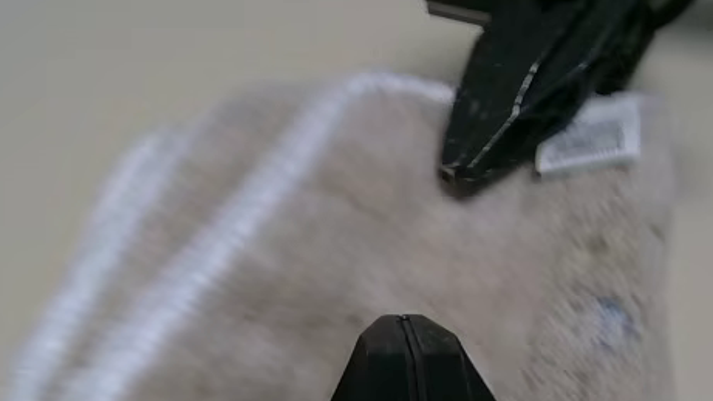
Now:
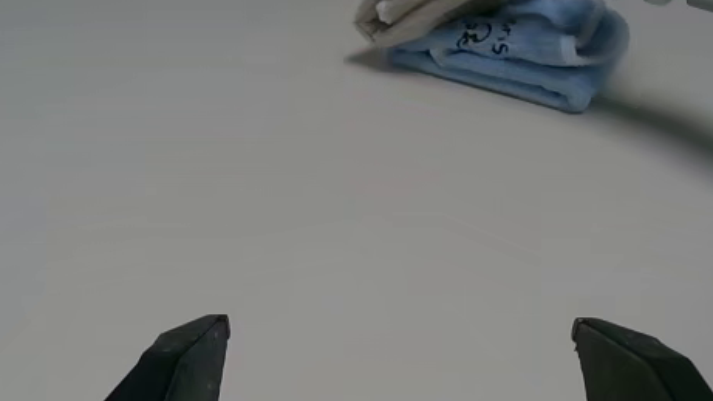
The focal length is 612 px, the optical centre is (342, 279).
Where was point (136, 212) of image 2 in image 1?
out of view
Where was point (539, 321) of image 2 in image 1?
hidden
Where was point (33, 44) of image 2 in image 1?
out of view
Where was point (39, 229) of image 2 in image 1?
out of view
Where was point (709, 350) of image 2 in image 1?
[670, 140]
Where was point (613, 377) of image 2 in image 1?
on the gripper
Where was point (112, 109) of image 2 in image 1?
out of view
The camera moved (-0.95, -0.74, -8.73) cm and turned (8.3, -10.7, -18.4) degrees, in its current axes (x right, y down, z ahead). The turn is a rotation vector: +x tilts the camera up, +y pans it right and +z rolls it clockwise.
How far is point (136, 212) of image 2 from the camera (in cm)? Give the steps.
Match in image 1: out of view, so can't triangulate
Estimated depth ≈ 36.5 cm
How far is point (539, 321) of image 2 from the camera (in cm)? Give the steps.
Match in image 1: hidden, so can't triangulate
Estimated depth ≈ 29.1 cm
